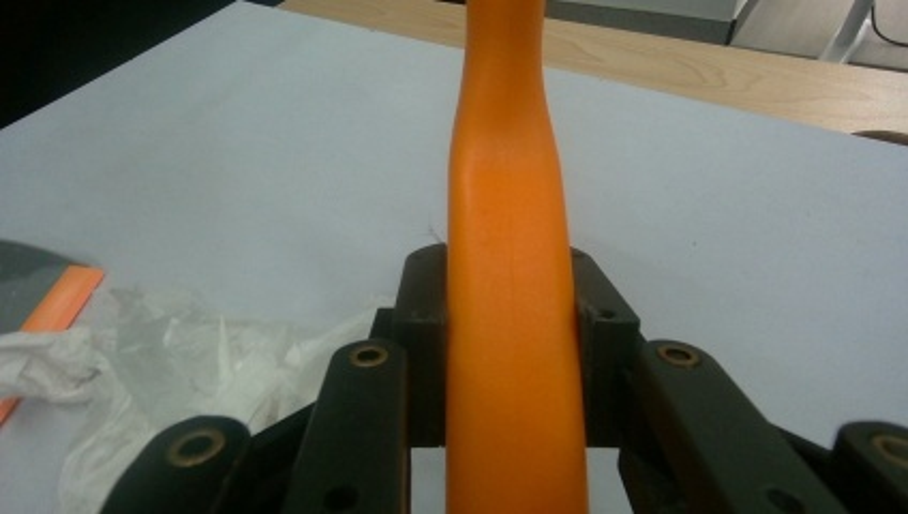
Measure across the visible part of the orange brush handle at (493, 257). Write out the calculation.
Physical span ≈ 2.3 cm
Opposite edges: (447, 259), (567, 255)
Apparent span = √((567 − 447)² + (259 − 255)²) = 120 px
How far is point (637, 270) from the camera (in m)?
0.193
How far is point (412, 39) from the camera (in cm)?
35.4
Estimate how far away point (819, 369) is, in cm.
15.5
